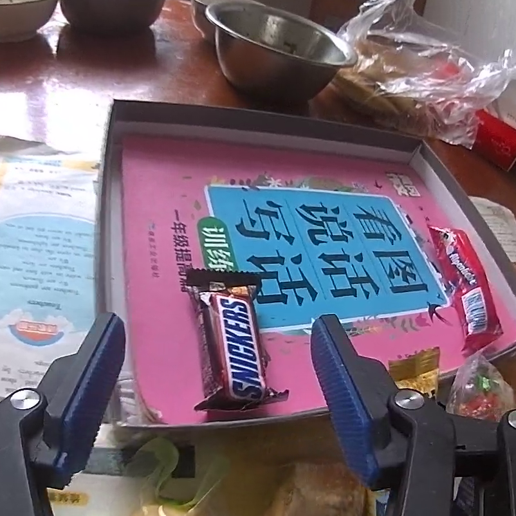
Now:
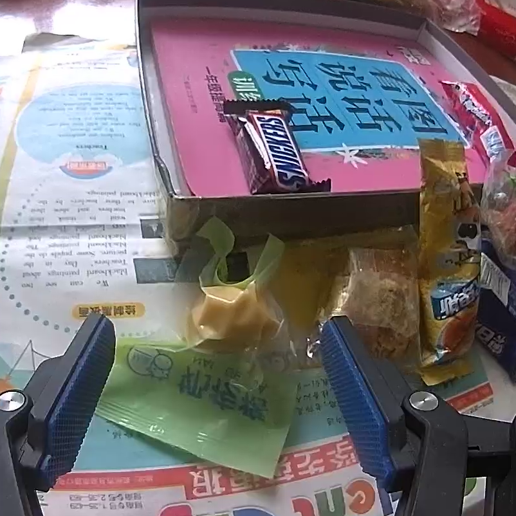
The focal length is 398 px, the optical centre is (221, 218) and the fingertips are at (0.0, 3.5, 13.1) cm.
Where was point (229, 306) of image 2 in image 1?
out of view
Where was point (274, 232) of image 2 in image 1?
[223, 442]
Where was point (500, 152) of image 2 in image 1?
[480, 319]
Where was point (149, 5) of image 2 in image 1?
[123, 119]
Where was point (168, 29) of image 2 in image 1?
[140, 152]
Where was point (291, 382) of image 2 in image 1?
out of view
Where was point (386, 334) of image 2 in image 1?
out of view
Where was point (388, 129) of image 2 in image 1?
[364, 295]
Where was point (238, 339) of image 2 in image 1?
out of view
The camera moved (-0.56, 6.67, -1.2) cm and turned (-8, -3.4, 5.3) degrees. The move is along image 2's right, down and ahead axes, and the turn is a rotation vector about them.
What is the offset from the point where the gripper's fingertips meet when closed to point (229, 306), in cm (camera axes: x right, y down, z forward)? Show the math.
Match in image 1: out of view, so can't triangulate
Depth ≈ 13.8 cm
Right of the camera = (x - centre x) × depth / focal length = (229 - 221) × 13.8 / 398 = 0.3 cm
Down from the camera = (y - centre y) × depth / focal length = (306 - 218) × 13.8 / 398 = 3.1 cm
Offset = (right, down, depth) - fingertips = (0.3, 3.1, 13.8) - (0.0, 3.5, 13.1) = (0.3, -0.4, 0.7) cm
Between the fingers? maybe
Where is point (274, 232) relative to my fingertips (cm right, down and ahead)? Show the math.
Match in image 1: (223, 442)
Lens distortion: too large to triangulate
Depth ≈ 18.4 cm
Right of the camera = (x - centre x) × depth / focal length = (274 - 221) × 18.4 / 398 = 2.5 cm
Down from the camera = (y - centre y) × depth / focal length = (232 - 218) × 18.4 / 398 = 0.6 cm
Offset = (right, down, depth) - fingertips = (2.5, 0.6, 18.4) - (0.0, 3.5, 13.1) = (2.5, -2.9, 5.3) cm
Between the fingers? no
